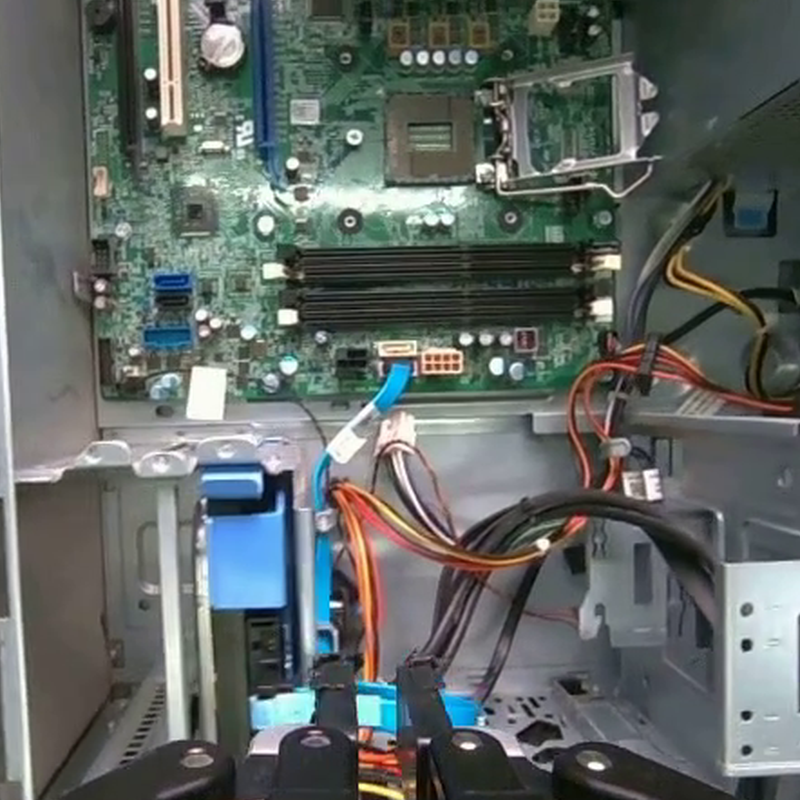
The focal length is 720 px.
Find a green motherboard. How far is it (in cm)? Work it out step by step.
Position in the image: (299, 227)
Endpoints: (89, 194), (605, 194)
Size in the image = 605 − 89 = 516 px
Actual size ≈ 23.8 cm
Depth = focal length × actual size ÷ size in the image = 720 × 23.8 ÷ 516 = 33.2 cm
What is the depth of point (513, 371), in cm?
33.0
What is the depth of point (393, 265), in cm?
32.9
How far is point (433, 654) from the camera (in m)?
0.288
